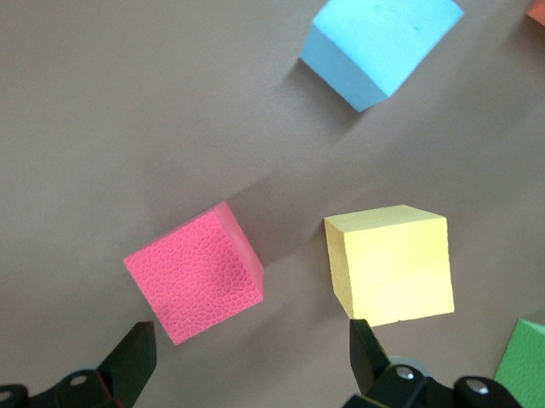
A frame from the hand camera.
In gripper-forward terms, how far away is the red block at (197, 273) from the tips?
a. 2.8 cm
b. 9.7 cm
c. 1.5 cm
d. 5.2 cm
a. 2.8 cm
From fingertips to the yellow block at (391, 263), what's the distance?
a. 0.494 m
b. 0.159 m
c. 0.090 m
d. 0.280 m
c. 0.090 m
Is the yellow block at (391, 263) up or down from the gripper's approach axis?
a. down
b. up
b. up
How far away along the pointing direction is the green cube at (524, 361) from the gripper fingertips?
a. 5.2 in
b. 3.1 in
b. 3.1 in
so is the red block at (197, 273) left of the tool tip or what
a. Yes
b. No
a. Yes
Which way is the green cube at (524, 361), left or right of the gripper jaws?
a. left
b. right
b. right
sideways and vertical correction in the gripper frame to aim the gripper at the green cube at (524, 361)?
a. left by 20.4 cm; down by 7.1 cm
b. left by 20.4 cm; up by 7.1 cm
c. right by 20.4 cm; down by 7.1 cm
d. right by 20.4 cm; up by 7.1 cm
c. right by 20.4 cm; down by 7.1 cm
